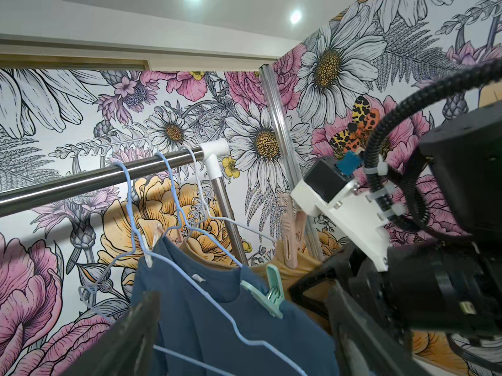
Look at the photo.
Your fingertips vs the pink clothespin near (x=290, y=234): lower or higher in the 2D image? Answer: lower
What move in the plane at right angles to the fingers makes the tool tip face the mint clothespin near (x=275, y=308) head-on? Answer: 2.9 centimetres right; 10.9 centimetres down
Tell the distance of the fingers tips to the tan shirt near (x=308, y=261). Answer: around 14.2 centimetres
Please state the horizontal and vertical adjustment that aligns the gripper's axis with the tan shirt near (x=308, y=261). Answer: 6.5 centimetres right; 8.0 centimetres down
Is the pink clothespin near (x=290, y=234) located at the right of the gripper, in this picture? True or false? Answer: true
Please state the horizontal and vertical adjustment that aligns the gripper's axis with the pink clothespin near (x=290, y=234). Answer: 4.6 centimetres right; 5.8 centimetres down
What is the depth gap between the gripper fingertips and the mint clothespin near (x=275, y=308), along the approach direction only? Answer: around 7.0 centimetres
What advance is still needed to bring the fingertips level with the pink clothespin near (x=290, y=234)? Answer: around 11.2 centimetres
